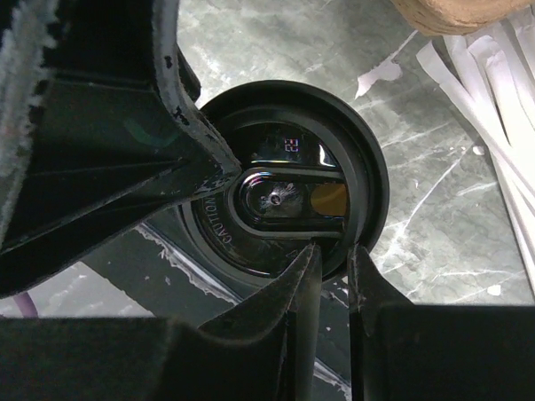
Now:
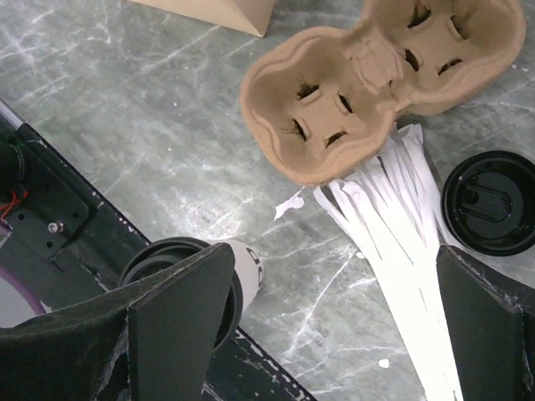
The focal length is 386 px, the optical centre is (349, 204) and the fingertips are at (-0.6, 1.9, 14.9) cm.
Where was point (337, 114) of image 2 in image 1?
out of view
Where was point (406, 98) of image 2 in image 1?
out of view
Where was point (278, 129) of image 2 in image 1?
out of view
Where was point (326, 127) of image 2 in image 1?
out of view
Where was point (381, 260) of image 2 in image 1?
[509, 146]
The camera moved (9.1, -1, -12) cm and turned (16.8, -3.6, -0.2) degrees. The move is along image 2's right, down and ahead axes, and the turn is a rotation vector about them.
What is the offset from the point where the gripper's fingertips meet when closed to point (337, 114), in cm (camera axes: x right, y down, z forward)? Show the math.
Same point in image 1: out of view, so can't triangulate
Depth by eye ≈ 32.6 cm
Right of the camera = (x - centre x) * depth / focal length = (337 - 349) * 32.6 / 386 = -1.0 cm
Down from the camera = (y - centre y) * depth / focal length = (114 - 204) * 32.6 / 386 = -7.6 cm
Offset = (right, down, depth) - fingertips = (-1.0, -7.6, 32.6) - (-0.6, 1.9, 14.9) = (-0.4, -9.5, 17.7) cm
Between the fingers? no
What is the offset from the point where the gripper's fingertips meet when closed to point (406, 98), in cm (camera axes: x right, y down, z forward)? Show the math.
Same point in image 1: out of view, so can't triangulate
Depth by eye ≈ 28.6 cm
Right of the camera = (x - centre x) * depth / focal length = (406 - 349) * 28.6 / 386 = 4.2 cm
Down from the camera = (y - centre y) * depth / focal length = (98 - 204) * 28.6 / 386 = -7.9 cm
Offset = (right, down, depth) - fingertips = (4.2, -7.9, 28.6) - (-0.6, 1.9, 14.9) = (4.8, -9.8, 13.7) cm
Between the fingers? no
